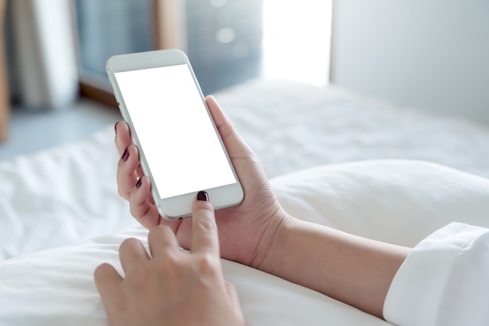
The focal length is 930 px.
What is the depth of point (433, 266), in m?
0.59
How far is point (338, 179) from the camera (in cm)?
74.0
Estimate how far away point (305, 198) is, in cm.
71.6
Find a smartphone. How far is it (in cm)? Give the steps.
Pixel: (173, 130)
Opposite edges: (136, 54), (215, 209)
Apparent size = √((215 − 136)² + (209 − 54)²) = 174 px
Real size ≈ 13.2 cm
Depth = focal length × real size ÷ apparent size = 930 × 13.2 ÷ 174 = 70.6 cm
